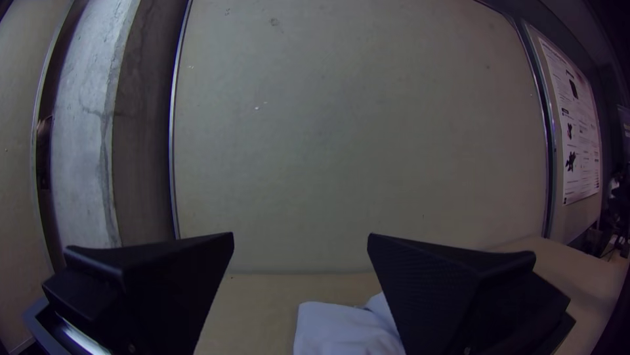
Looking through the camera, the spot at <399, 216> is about 59.2 cm away.
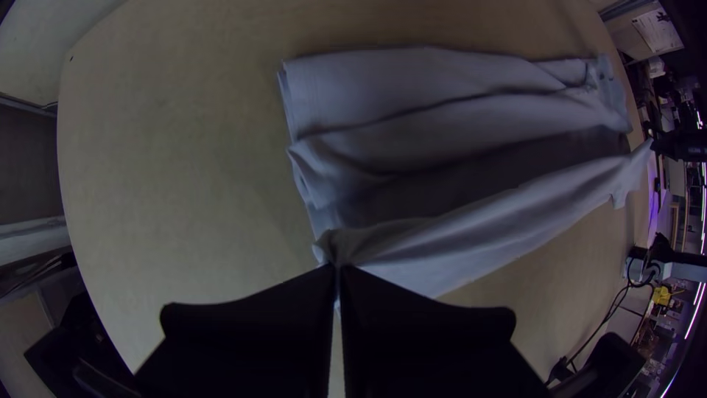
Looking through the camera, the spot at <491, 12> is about 21.2 cm away.
